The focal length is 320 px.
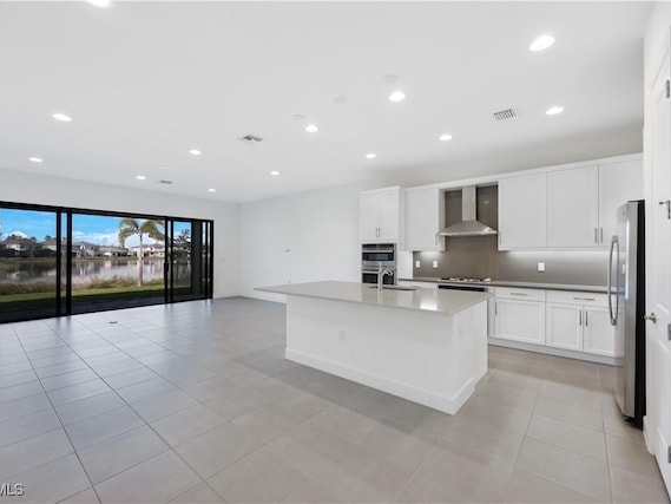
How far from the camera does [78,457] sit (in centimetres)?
197

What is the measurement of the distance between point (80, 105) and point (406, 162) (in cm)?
444

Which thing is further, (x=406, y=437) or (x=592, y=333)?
(x=592, y=333)

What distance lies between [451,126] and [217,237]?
706 cm

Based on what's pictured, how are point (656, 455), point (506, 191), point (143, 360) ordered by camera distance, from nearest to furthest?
point (656, 455) → point (143, 360) → point (506, 191)

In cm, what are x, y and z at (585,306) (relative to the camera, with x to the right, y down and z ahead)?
(300, 65, 398)

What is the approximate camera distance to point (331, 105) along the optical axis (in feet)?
10.6

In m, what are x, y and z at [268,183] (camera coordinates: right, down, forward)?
(-1.49, -1.49, 6.82)

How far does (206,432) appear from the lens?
2296 millimetres

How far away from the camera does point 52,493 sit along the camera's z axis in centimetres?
166

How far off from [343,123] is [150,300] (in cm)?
751

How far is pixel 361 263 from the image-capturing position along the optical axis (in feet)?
20.7

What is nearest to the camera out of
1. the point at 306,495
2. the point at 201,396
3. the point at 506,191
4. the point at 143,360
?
the point at 306,495

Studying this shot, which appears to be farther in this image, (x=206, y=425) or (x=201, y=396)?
(x=201, y=396)

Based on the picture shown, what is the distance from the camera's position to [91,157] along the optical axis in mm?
4806

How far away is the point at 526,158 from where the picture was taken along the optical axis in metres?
4.87

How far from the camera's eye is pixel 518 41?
2314 mm

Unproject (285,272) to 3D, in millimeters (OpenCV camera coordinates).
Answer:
(-1329, 526, 8253)

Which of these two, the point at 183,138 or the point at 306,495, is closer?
the point at 306,495

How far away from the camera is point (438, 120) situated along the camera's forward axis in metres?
3.68

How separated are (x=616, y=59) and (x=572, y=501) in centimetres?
308

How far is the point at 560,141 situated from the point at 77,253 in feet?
30.3

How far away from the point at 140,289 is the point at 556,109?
11837 mm
